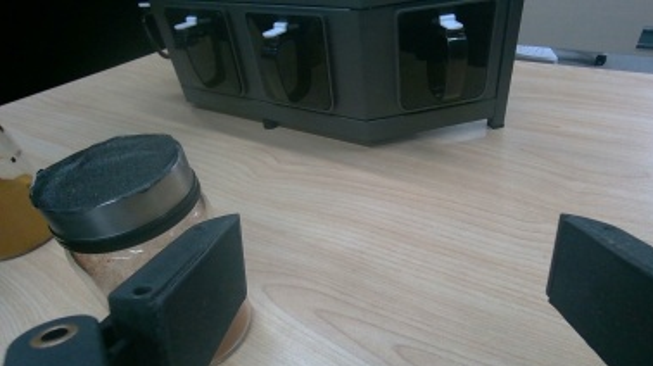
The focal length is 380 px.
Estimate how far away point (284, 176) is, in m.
0.32
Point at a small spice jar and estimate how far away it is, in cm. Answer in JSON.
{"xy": [118, 199], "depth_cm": 12.6}
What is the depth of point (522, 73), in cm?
46.3
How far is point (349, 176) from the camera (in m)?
0.31
